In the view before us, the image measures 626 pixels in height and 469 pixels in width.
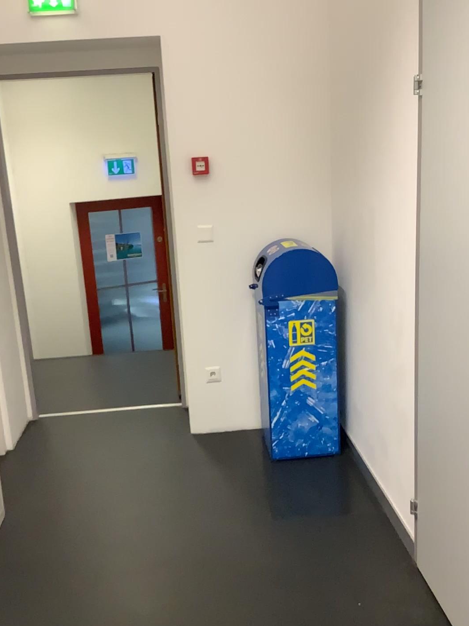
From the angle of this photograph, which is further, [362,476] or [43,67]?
[43,67]

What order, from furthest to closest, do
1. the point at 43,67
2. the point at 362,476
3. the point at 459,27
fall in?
1. the point at 43,67
2. the point at 362,476
3. the point at 459,27

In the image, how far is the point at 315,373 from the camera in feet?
11.5

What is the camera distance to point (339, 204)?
3587mm

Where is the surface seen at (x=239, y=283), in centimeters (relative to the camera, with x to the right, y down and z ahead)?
(3, -16, 387)

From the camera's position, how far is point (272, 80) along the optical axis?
143 inches

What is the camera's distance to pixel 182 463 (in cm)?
367

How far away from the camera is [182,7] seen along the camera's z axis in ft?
11.5

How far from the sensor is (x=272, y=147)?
370 centimetres

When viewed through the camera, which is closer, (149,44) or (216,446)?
(149,44)

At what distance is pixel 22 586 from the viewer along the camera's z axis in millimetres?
2678

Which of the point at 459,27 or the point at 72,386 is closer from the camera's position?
the point at 459,27

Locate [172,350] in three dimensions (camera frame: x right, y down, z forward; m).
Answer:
(-0.35, 0.21, 4.01)

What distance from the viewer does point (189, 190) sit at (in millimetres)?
3717

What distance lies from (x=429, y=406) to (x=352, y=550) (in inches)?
30.0

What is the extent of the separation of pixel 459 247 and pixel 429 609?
125cm

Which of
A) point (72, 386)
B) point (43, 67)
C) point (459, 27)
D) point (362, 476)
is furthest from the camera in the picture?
point (72, 386)

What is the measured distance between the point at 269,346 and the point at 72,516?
1209mm

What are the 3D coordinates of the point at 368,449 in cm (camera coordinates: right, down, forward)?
(62, 63, 328)

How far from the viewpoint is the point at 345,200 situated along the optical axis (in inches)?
137

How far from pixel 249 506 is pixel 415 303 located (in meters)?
1.30

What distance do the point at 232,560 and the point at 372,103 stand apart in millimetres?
1894

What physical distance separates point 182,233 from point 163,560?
5.53 ft
